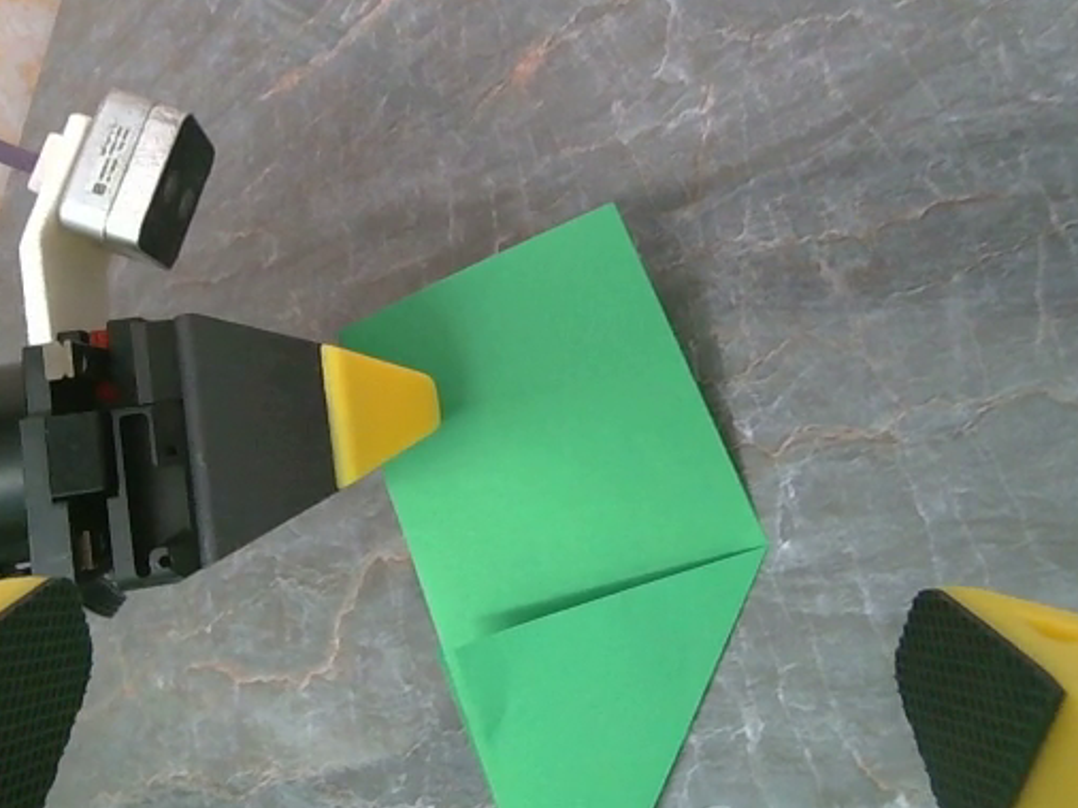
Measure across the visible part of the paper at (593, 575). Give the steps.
Physical size ≈ 15.1 cm
Edge pixels: (474, 267), (668, 768)
Size in pixels = √((668 − 474)² + (768 − 267)²) = 537 px
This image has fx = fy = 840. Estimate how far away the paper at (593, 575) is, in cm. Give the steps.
Distance = focal length × physical size / size in pixels = 840 × 15.1 / 537 = 23.6 cm
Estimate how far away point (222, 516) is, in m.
0.192
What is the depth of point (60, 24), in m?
0.697
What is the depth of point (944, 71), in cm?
22.1
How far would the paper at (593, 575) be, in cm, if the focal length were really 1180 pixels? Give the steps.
Distance = focal length × physical size / size in pixels = 1180 × 15.1 / 537 = 33.2 cm
